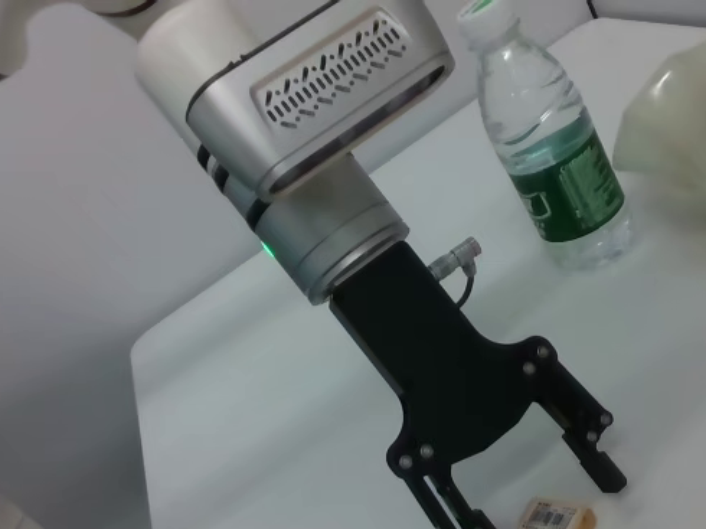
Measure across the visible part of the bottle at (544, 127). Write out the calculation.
True span ≈ 5.9 cm
Edge pixels: (495, 149), (586, 110)
Span in pixels = sqrt((586 - 495)^2 + (149 - 110)^2) = 99 px
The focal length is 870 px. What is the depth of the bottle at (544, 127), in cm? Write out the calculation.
Distance from the camera = focal length * true span / span in pixels = 870 * 5.9 / 99 = 51.8 cm
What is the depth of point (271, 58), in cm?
31.0
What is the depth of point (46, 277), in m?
0.865
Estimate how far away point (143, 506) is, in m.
1.015
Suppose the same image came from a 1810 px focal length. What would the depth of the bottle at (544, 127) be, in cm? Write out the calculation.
Distance from the camera = focal length * true span / span in pixels = 1810 * 5.9 / 99 = 107.9 cm
